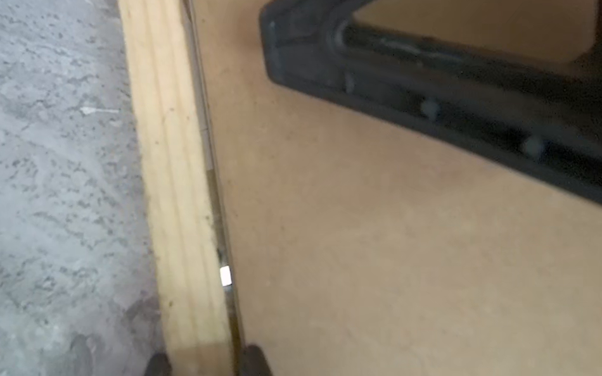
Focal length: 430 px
The distance between the lens and the spot at x=39, y=16 is 9.9 cm.
Of the two, the spot at x=51, y=66 and the spot at x=526, y=278, the farther is the spot at x=526, y=278.
The image puts the spot at x=463, y=223 at a depth of 11.9 cm.
